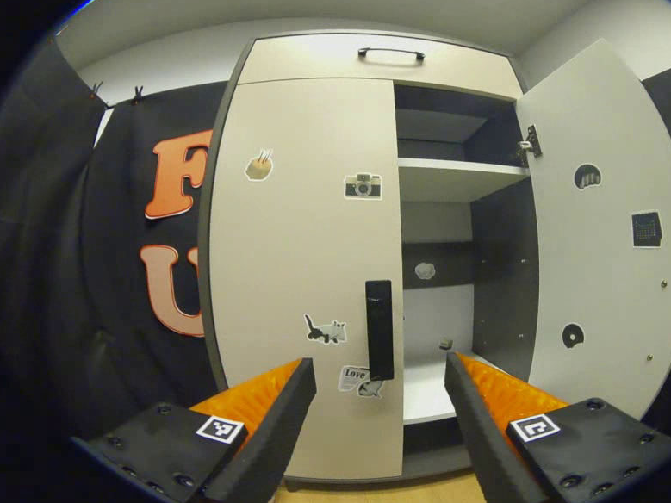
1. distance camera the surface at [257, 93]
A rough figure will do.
14 inches.
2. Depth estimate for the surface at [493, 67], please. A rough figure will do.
14 inches.
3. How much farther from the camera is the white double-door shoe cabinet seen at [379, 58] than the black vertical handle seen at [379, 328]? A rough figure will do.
2 inches.
